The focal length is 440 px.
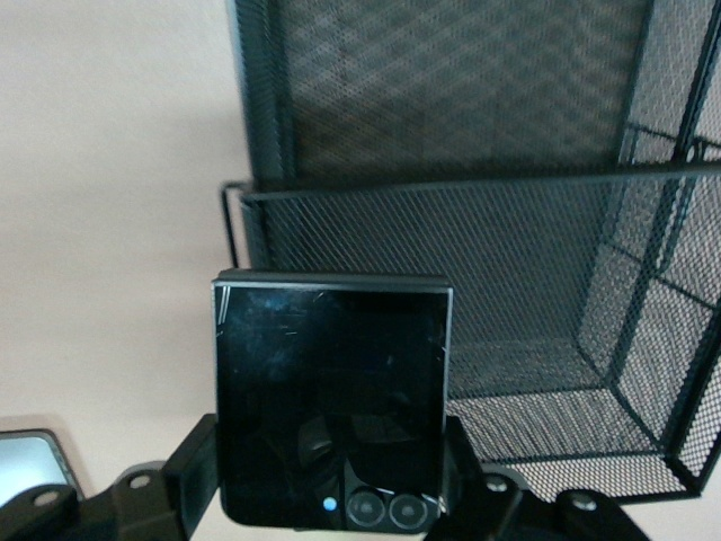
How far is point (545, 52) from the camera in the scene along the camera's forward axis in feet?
0.942

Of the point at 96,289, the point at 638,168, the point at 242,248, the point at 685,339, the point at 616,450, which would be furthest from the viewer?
the point at 96,289

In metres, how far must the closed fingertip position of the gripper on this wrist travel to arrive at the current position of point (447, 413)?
0.183

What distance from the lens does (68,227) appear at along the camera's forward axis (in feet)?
1.039

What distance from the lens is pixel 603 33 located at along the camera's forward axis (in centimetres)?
28.4

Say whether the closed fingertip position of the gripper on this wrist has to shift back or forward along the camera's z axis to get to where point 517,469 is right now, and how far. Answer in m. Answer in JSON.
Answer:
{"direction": "forward", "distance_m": 0.115}

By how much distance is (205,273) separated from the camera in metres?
0.341

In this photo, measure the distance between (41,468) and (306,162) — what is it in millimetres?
386

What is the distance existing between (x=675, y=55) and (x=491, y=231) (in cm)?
15.5

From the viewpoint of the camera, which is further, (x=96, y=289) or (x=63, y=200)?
(x=96, y=289)

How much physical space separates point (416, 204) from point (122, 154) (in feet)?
0.688

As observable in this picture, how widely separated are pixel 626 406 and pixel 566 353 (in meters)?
0.075

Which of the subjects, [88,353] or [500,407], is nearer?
[500,407]

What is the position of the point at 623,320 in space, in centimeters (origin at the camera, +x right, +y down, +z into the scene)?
(19.3, 3.6, 32.1)

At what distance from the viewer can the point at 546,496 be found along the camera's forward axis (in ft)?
0.896

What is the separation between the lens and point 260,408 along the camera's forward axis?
136 millimetres

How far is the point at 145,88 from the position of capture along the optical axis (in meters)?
0.281

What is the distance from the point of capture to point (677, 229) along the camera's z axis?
10.38 inches

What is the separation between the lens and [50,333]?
1.159 ft

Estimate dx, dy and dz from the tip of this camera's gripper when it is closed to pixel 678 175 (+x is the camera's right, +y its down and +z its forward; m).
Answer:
(0.138, -0.099, 0.010)

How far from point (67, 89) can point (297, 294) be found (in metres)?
0.257

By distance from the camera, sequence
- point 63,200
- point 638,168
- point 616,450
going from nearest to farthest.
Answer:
point 638,168 → point 616,450 → point 63,200

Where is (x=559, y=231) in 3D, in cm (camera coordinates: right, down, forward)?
(15.5, -3.2, 34.4)

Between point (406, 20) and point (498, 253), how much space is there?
181 millimetres

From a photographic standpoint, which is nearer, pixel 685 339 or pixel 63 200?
pixel 685 339

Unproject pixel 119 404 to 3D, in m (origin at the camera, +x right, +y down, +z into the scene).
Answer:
(-0.220, 0.119, 0.390)

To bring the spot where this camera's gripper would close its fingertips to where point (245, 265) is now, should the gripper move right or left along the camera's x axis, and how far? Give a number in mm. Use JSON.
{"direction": "left", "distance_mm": 45}
